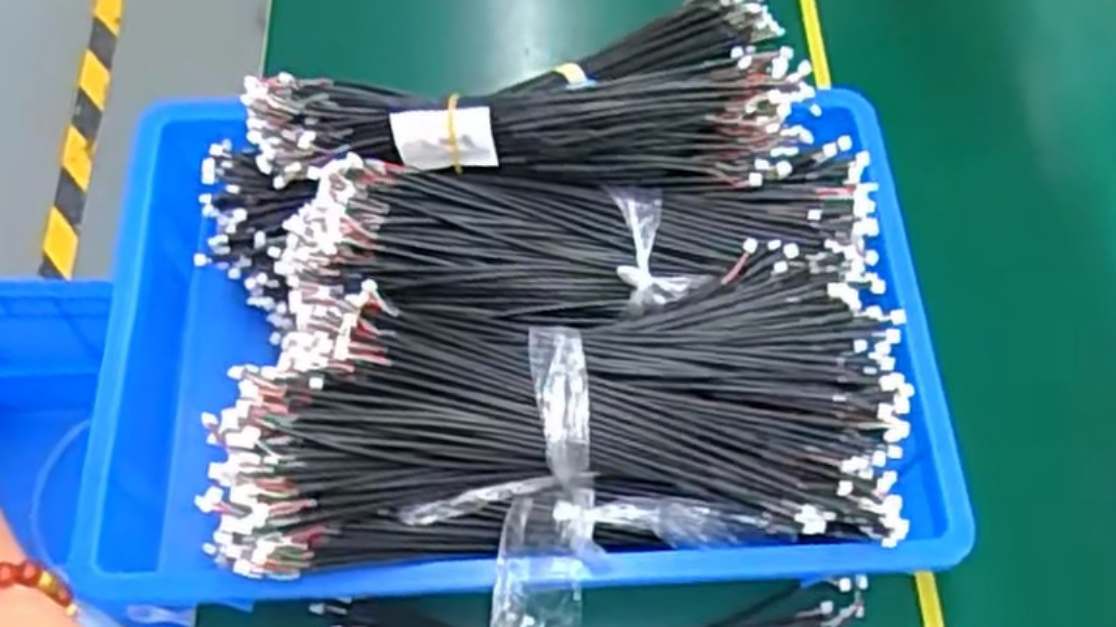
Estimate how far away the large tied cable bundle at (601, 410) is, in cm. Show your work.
Opposite edges: (209, 428), (908, 392)
True size: about 34.3 cm
Size in the image = sqrt((908 - 209)^2 + (428 - 392)^2) = 700 px
Focal length: about 1050 px
Distance = focal length * true size / size in the image = 1050 * 34.3 / 700 = 51.5 cm
